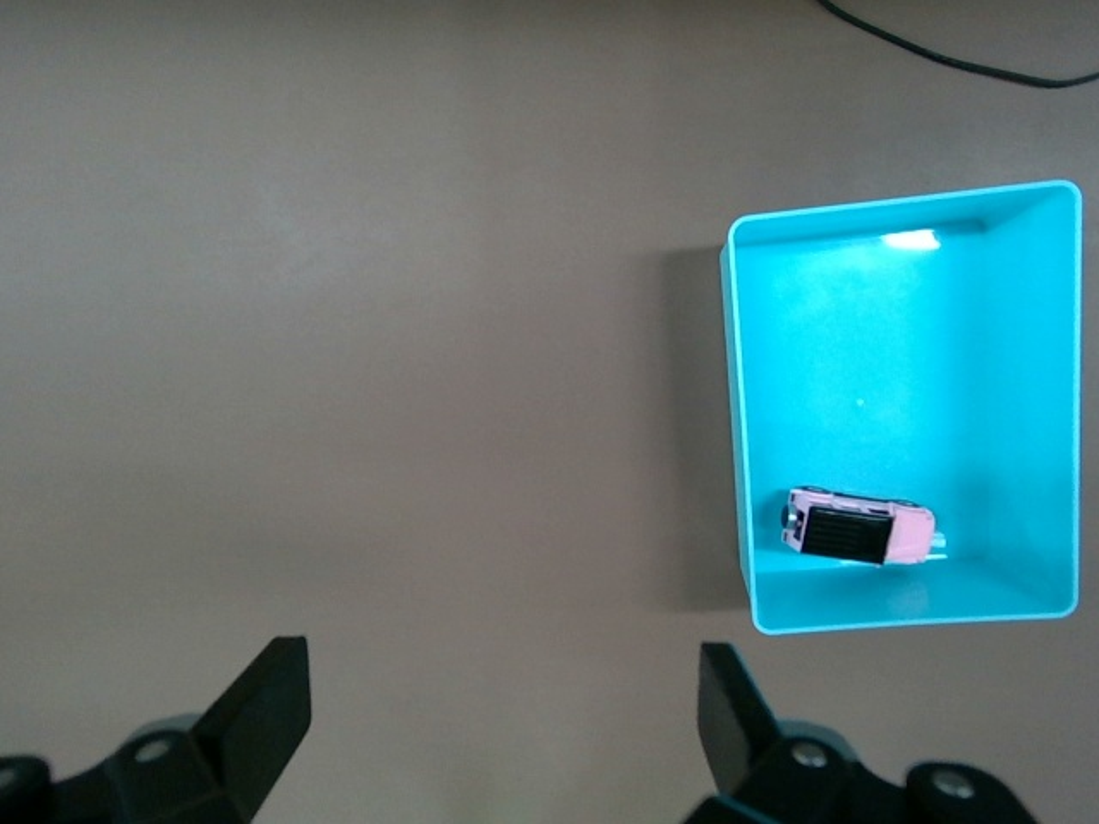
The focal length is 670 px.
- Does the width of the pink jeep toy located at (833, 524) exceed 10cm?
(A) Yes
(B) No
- B
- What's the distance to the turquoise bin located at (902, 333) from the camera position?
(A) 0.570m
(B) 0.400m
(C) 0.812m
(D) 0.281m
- A
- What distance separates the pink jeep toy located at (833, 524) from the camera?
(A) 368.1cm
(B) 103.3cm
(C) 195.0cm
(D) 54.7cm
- D
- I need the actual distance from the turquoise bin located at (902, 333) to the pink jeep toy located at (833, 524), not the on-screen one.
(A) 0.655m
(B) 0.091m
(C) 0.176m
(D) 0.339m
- C
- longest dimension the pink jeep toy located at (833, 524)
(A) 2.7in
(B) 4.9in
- B
